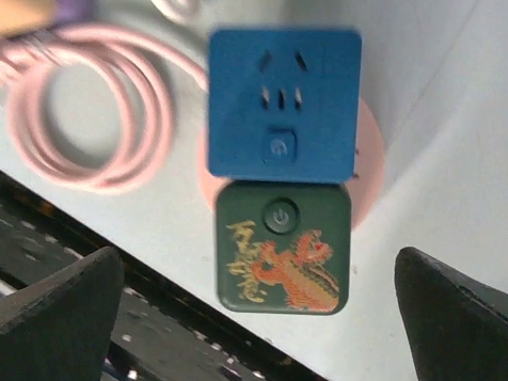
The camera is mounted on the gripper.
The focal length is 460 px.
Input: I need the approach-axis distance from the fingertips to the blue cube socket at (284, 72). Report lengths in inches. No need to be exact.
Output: 3 inches
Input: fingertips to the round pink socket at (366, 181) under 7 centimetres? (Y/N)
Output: N
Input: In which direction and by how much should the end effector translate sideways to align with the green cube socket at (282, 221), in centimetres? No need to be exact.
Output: 1 centimetre to the right
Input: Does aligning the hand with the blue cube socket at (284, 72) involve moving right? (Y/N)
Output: Y
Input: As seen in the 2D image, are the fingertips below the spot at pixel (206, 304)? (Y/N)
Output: N
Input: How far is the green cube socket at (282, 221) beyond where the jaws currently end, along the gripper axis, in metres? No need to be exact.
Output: 0.03 metres
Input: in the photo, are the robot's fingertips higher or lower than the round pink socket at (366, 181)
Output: lower
